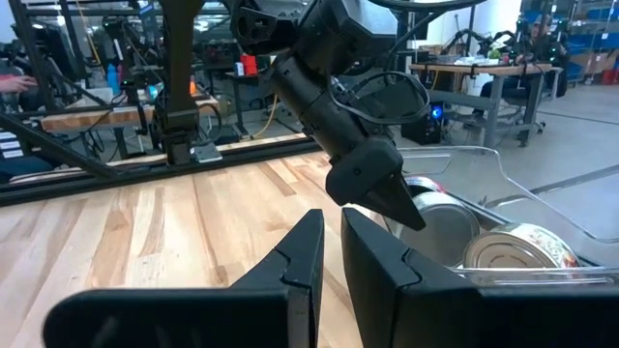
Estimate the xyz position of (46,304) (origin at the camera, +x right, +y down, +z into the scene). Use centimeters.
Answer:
(-27.6, 14.0, 32.9)

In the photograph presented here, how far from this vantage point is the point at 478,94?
353.1 centimetres

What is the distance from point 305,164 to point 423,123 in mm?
3222

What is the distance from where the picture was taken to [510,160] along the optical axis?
3.070 m

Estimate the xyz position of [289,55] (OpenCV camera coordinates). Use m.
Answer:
(-0.018, -0.111, 0.298)

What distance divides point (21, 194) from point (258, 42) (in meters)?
0.581

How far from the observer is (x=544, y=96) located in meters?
3.296

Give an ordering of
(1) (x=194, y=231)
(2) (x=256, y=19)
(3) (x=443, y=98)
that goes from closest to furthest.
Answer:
(2) (x=256, y=19)
(1) (x=194, y=231)
(3) (x=443, y=98)

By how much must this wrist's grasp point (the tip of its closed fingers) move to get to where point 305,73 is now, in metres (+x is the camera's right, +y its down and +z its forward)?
(-0.014, -0.110, 0.182)

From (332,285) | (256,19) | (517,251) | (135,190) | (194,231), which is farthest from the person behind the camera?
(135,190)

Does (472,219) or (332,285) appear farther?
(332,285)

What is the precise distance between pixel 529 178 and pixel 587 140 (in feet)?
5.060

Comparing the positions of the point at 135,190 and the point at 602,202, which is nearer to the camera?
the point at 135,190

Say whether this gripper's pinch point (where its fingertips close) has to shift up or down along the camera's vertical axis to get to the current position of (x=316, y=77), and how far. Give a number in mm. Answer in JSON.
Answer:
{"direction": "up", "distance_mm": 106}

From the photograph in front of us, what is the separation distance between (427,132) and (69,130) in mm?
3253

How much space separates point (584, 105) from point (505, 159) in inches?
100.21

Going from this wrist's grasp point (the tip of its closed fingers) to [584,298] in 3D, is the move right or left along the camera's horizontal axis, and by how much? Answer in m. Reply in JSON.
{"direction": "right", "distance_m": 0.021}

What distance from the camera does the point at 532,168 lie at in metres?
2.869

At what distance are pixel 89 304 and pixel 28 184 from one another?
791mm

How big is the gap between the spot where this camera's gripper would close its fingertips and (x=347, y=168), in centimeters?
14.3

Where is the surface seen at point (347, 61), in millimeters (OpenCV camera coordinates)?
(32, -91, 259)

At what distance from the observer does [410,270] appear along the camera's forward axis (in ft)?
0.210

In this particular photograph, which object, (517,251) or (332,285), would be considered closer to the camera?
(517,251)

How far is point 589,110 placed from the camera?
13.856 ft

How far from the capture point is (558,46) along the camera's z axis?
10.143 feet

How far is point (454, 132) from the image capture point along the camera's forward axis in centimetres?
374.7

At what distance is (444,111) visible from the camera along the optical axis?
3.614 m
